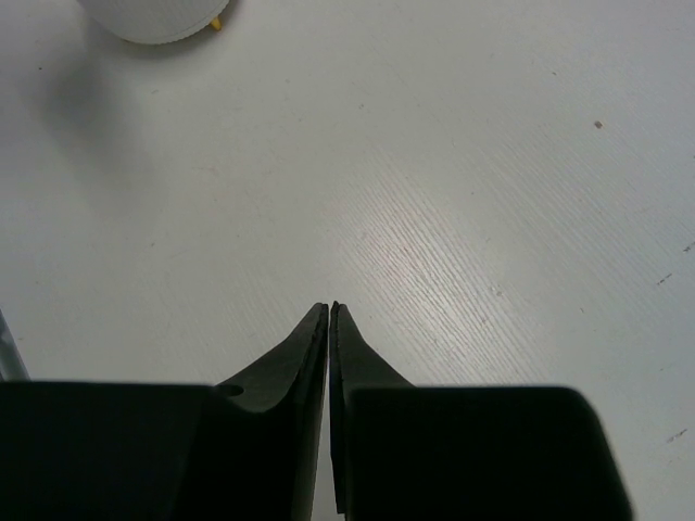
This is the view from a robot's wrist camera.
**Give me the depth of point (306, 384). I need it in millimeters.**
83 mm.

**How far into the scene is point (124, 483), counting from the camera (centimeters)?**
The depth is 2.9 cm.

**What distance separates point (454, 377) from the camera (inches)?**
About 11.7 in.

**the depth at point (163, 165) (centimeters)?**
Estimated at 36.1 cm.

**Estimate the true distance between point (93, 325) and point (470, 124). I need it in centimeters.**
Straight line: 34.1 cm.

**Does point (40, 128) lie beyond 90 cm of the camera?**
No

